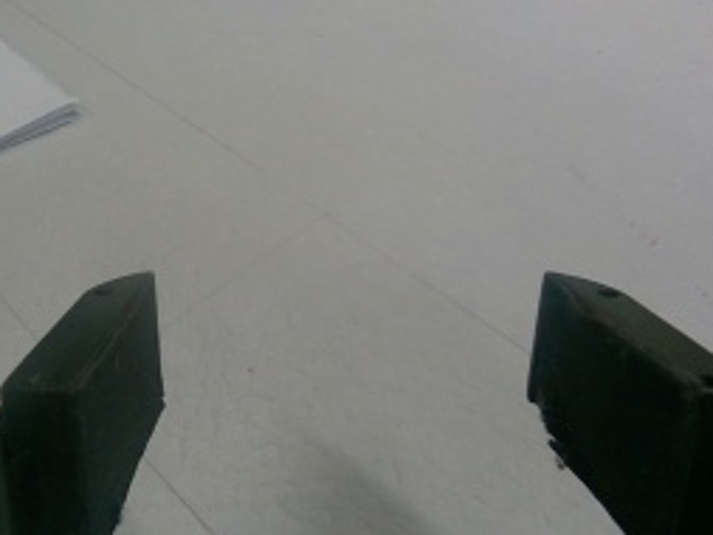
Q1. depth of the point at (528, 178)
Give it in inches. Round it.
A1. 9in

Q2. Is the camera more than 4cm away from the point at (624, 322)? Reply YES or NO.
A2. YES

